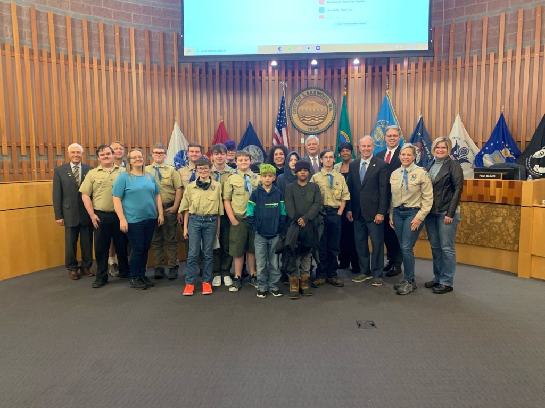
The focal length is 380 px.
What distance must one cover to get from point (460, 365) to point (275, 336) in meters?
1.20

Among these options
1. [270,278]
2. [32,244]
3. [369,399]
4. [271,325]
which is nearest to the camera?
[369,399]

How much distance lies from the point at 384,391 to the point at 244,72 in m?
6.22

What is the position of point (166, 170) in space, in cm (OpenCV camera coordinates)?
(-117, -37, 415)

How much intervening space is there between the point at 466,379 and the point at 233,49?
229 inches

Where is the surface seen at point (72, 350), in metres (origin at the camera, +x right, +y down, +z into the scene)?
(-1.34, 0.99, 2.54)

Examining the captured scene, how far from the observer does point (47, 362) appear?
240 centimetres

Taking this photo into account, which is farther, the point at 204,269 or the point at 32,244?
the point at 32,244

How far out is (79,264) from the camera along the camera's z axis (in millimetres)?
4574

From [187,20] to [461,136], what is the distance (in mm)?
5006

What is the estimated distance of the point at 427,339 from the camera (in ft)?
8.78

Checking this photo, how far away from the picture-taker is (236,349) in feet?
8.36

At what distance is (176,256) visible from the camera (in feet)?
14.0

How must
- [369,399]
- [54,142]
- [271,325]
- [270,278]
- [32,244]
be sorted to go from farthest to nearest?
[54,142]
[32,244]
[270,278]
[271,325]
[369,399]

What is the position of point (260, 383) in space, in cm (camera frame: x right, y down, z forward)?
(-7, 102, 214)

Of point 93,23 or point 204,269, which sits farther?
point 93,23

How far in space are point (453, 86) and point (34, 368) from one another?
6952 mm

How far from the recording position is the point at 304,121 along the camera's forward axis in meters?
7.12

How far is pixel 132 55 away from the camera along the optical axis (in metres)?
6.61

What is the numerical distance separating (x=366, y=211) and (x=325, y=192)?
0.47 m

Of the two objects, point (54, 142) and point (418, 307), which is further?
point (54, 142)

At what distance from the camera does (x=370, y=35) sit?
6.21m

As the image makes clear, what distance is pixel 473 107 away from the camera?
6.41 m
